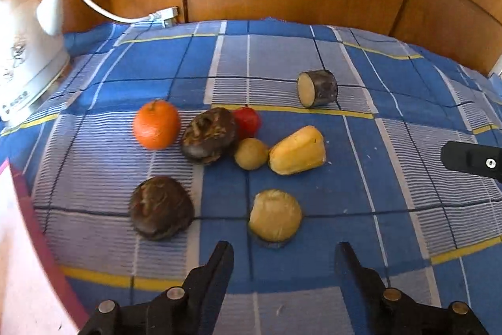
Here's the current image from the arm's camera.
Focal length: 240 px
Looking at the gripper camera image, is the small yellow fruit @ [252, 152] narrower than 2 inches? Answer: yes
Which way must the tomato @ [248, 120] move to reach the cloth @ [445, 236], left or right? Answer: right
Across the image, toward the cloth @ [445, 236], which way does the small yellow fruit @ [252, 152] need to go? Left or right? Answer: right
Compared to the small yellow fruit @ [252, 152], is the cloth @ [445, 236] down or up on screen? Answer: down
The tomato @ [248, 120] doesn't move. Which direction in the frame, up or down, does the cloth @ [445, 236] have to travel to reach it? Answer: up
